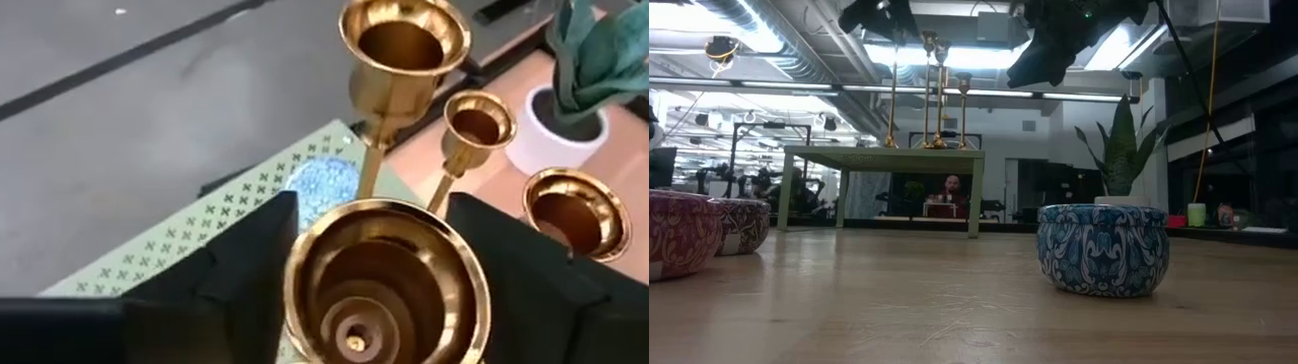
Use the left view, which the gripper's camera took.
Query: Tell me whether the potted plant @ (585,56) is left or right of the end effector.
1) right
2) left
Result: 1)
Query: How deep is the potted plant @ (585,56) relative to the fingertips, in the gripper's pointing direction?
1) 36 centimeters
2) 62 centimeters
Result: 1)
